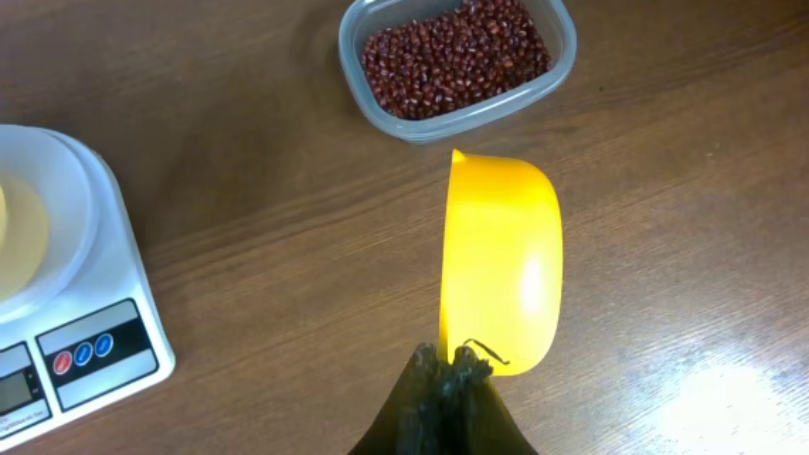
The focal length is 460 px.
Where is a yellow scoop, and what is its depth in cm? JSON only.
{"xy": [502, 275], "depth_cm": 9.6}
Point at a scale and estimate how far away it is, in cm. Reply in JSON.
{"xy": [87, 353], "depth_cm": 31.4}
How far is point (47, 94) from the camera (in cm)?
37.9
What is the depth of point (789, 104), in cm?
40.0
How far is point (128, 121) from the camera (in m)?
0.375
